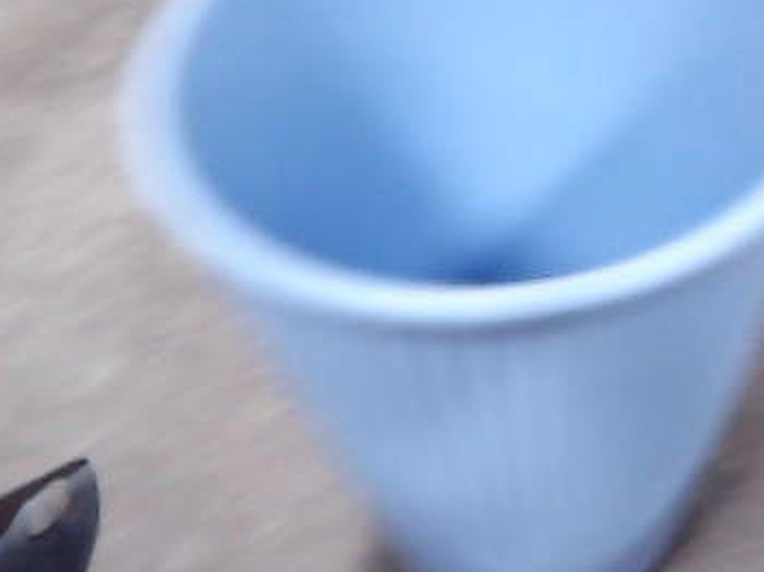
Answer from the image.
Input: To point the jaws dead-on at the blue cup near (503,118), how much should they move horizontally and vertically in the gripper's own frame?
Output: right: 1.0 centimeters, then up: 4.2 centimeters
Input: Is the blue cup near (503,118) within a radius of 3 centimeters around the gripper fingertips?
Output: no
